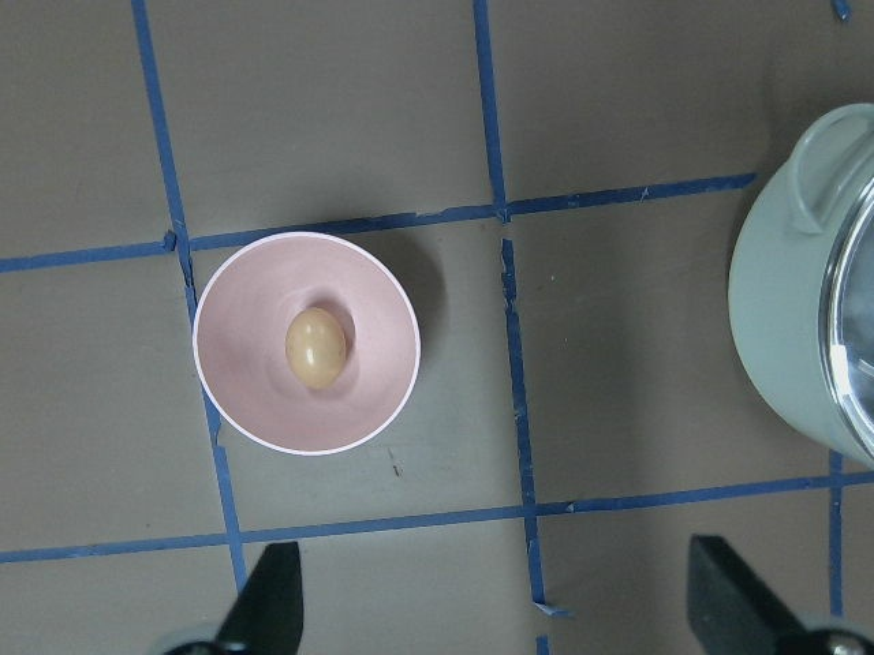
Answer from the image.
In the camera image, which one lacks the other on its right side: the lid or the egg at pixel (x=314, y=337)?
=> the lid
Which of left or right would make the claim 'the lid isn't on the gripper's ___' the truth, judging by the camera view?
=> left
